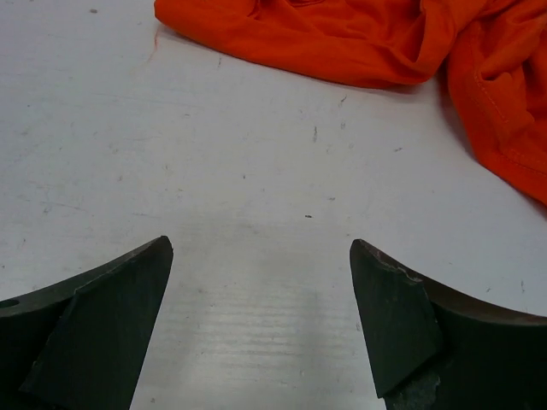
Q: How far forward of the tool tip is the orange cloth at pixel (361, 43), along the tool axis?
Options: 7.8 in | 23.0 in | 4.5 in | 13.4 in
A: 7.8 in
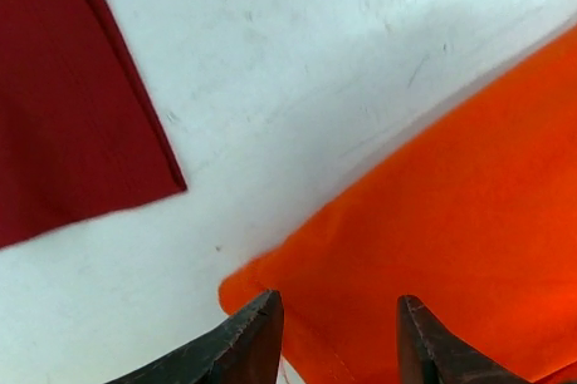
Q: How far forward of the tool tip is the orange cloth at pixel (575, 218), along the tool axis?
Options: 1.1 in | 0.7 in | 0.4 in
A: 1.1 in
